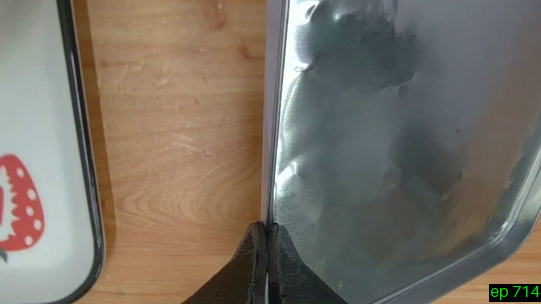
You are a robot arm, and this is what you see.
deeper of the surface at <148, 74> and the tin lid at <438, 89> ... The surface at <148, 74>.
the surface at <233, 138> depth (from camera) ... 9.9 in.
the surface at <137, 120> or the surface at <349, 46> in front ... The surface at <349, 46>.
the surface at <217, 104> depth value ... 9.7 in.
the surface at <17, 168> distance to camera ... 9.6 in.
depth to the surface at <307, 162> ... 6.2 in.
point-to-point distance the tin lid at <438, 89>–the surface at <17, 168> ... 8.9 in.
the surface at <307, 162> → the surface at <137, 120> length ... 5.0 in.
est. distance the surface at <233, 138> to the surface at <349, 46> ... 4.4 in.
